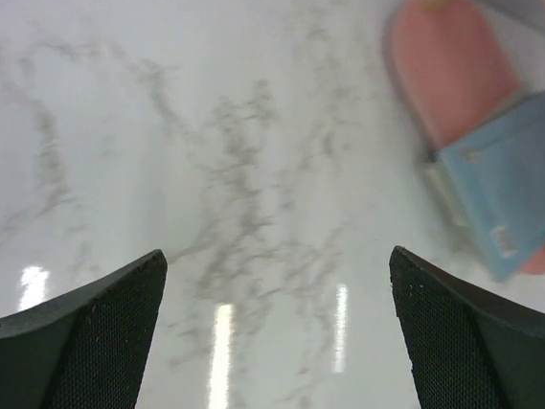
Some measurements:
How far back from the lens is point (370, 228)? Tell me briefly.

About 0.413 m from the camera.

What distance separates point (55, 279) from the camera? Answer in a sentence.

That's 0.293 m.

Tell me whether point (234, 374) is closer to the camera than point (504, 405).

No.

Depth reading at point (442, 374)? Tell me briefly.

Maybe 0.100 m.

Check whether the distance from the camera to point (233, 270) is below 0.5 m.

Yes.

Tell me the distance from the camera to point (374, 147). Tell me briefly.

About 0.432 m.

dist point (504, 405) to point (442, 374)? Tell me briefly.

About 0.029 m.

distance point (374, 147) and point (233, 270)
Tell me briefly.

Estimated: 0.216 m.

